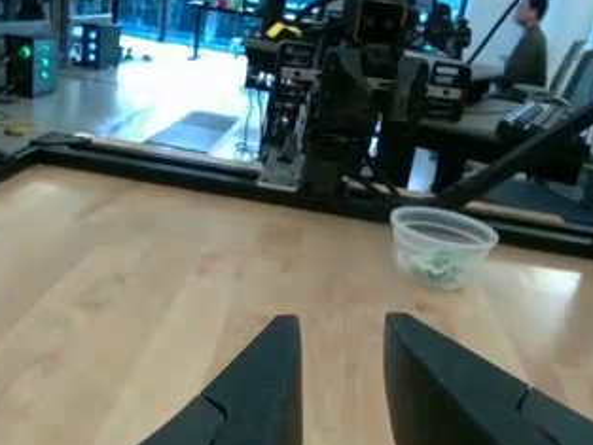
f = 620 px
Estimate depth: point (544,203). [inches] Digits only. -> 43.3
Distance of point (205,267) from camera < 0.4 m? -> No
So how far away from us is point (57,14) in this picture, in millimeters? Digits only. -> 4952
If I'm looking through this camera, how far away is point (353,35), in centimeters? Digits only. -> 58.9
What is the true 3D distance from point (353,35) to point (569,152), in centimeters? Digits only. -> 60.1
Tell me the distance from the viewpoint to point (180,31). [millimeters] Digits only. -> 5149
